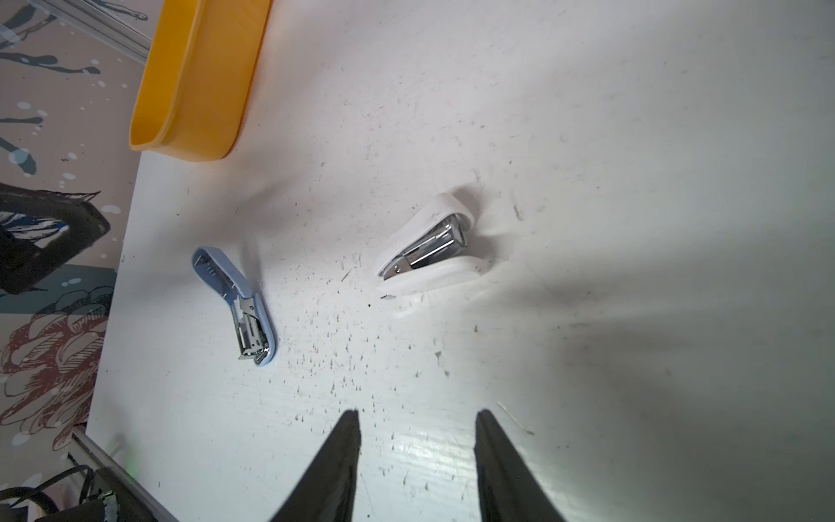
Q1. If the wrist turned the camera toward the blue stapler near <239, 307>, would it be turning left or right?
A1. left

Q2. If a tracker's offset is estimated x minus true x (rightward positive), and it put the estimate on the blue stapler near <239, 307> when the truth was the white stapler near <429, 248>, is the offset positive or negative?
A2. negative

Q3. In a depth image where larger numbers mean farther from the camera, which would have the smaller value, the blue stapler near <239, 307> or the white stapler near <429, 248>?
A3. the white stapler

